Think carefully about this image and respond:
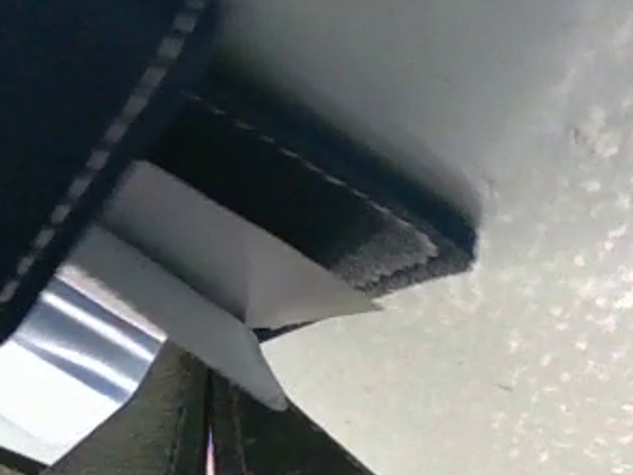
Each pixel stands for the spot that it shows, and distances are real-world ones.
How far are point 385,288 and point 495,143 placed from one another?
0.102ft

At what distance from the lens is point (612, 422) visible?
135mm

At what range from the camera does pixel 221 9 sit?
87 millimetres

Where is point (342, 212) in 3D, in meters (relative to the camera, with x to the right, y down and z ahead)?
(0.003, -0.003, 0.102)

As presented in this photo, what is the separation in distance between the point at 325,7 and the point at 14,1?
1.07 inches

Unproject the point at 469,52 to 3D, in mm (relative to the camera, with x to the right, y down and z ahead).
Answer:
(13, -16, 83)

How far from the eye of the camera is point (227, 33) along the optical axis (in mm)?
90

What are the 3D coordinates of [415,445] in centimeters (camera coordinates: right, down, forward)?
(1.7, 3.7, 16.9)

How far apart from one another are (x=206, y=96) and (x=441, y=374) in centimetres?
6.4

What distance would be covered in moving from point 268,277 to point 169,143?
2.4 centimetres

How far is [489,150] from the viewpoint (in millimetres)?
93

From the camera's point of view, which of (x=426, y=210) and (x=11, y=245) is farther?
(x=426, y=210)

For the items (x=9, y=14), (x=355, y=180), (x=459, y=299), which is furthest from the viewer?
(x=459, y=299)

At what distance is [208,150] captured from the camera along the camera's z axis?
0.330 feet

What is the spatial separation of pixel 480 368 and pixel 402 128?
0.169 ft

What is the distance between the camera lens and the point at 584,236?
0.327 ft

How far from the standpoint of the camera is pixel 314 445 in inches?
3.66

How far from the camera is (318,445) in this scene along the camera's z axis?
0.093m

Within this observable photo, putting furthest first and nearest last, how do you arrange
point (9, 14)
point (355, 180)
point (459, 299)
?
point (459, 299) > point (355, 180) > point (9, 14)

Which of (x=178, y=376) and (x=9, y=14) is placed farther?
(x=178, y=376)

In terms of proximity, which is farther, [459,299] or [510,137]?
[459,299]

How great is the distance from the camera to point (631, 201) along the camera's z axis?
93mm
